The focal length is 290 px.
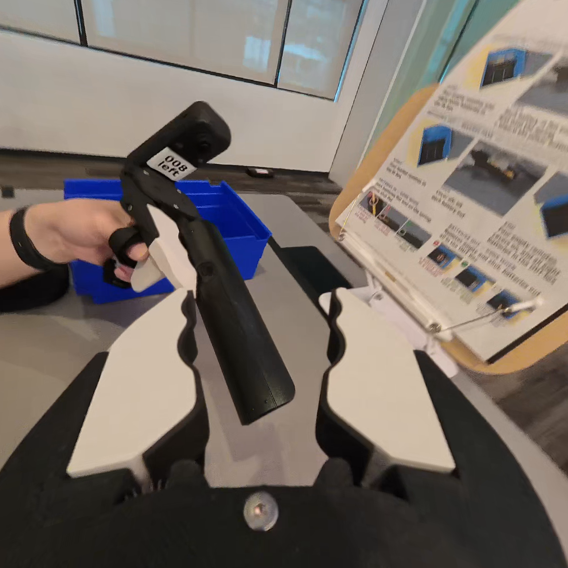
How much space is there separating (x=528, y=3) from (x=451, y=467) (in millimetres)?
543

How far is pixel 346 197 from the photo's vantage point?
0.493 metres

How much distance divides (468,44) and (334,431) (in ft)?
16.226

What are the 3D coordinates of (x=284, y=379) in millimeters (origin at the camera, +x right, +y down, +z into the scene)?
(0, 63, 188)

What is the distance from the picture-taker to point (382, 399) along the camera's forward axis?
75mm

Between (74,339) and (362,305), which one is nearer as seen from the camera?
(362,305)

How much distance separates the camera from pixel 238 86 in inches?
106.76

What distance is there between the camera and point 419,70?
308.5cm

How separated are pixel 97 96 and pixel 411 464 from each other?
3016 millimetres

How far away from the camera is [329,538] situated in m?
0.044

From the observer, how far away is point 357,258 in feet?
1.421

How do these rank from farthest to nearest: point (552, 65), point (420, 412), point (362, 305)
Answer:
point (552, 65), point (362, 305), point (420, 412)

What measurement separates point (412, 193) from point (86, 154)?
2.891 meters

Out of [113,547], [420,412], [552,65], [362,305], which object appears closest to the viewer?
[113,547]

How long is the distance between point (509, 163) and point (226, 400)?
41.4 cm

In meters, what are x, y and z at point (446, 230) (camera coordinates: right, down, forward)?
(0.193, -0.061, 0.371)

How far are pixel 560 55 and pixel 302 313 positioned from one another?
0.420m

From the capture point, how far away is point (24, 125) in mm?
2149

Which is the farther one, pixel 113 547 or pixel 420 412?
pixel 420 412

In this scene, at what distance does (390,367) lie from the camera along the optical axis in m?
0.085

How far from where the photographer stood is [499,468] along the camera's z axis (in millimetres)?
60

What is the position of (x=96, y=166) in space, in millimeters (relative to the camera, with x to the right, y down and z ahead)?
(-1559, -960, 2413)
